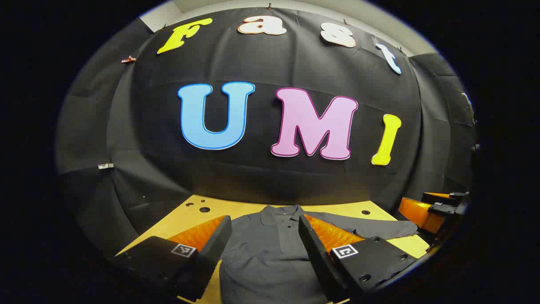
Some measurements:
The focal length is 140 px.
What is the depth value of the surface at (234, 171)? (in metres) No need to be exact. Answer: Looks like 0.61 metres.
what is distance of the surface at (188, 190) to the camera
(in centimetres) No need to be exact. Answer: Maybe 65 centimetres.
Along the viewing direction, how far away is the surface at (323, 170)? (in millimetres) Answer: 607 millimetres, roughly.
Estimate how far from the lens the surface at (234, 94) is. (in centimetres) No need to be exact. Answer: Roughly 49 centimetres.
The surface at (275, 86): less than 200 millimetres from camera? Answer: No.
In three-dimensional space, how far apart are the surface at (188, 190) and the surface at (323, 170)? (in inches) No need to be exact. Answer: About 27 inches.
